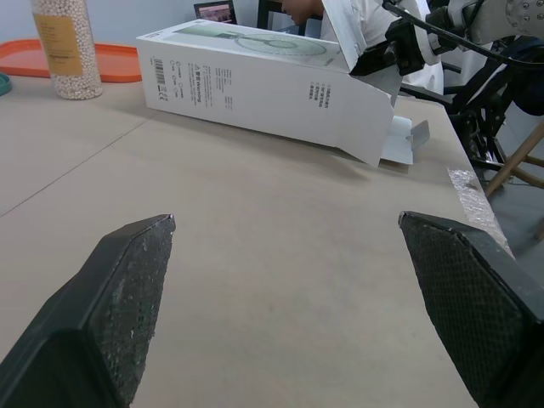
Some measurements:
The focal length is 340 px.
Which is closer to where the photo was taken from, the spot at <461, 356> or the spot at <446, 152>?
The spot at <461, 356>.
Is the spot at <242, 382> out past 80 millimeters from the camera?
Yes.
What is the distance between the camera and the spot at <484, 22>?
About 313 millimeters.
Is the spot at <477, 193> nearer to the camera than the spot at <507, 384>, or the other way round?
The spot at <507, 384>.
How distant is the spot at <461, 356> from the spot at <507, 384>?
About 12 millimeters.
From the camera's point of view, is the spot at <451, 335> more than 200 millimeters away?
No.
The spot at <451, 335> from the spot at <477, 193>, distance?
About 329 millimeters.
